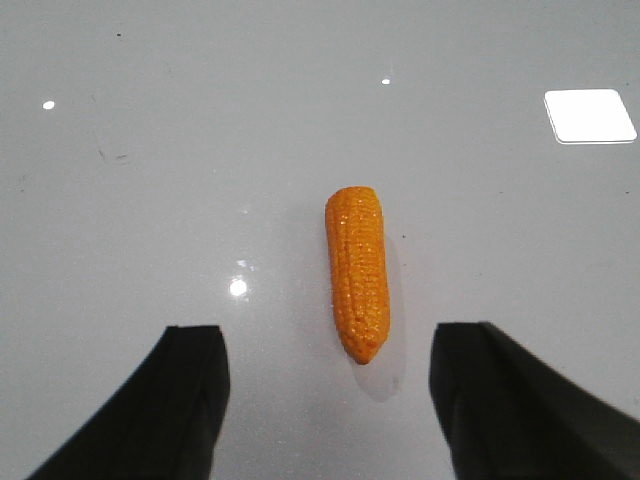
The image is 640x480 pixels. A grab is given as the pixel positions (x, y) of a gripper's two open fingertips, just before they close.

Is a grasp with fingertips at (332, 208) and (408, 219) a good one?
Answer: No

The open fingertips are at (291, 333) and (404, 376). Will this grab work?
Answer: No

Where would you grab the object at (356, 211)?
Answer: [[316, 282], [399, 276]]

